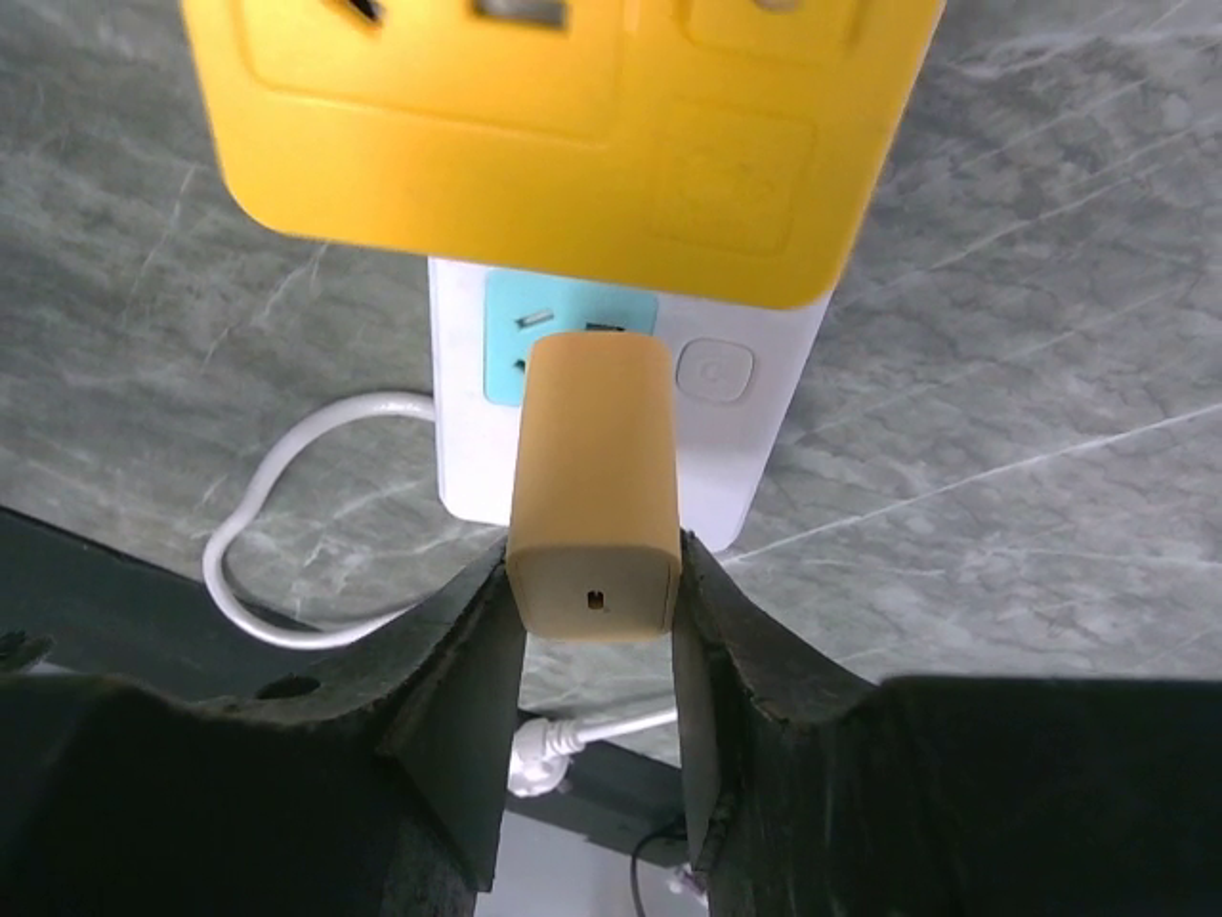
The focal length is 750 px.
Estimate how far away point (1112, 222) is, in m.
0.158
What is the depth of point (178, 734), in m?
0.043
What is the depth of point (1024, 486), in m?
0.216
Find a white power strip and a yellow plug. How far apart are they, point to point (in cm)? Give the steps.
White power strip: at (739, 354), depth ≈ 15.2 cm
Yellow plug: at (592, 554), depth ≈ 11.6 cm
Gap in the image plane ≈ 4.5 cm
Depth gap = 15.2 − 11.6 = 3.6 cm
Straight-line distance = √(gap in the image plane² + depth gap²) = √(4.5² + 3.6²) = 5.8 cm
